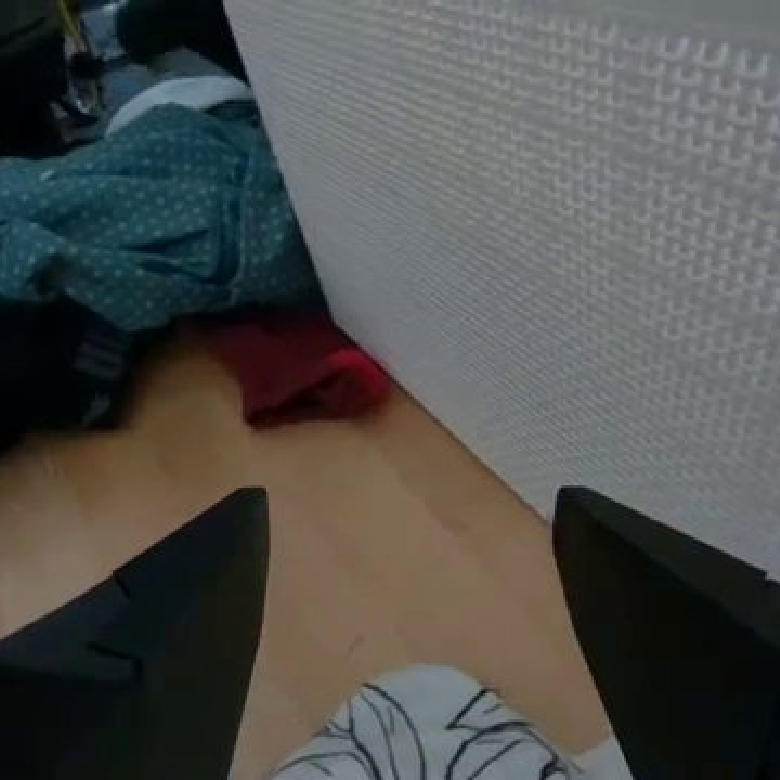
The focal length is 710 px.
Query: The gripper must shift which way to line up with the teal cloth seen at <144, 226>, left or right?
1. left
2. right
Result: 1
Query: I'd like to know the vertical offset, gripper frame, from my fingers' line to the leaf-patterned white garment seen at <421, 726>.
1. up: 4 inches
2. down: 4 inches
Result: 2
Query: Relative to the hand, does the leaf-patterned white garment seen at <421, 726> fall on the left or right?
1. right
2. left
Result: 1
Query: How far must you still advance to be level with the leaf-patterned white garment seen at <421, 726>?
1. 2 inches
2. 3 inches
Result: 1
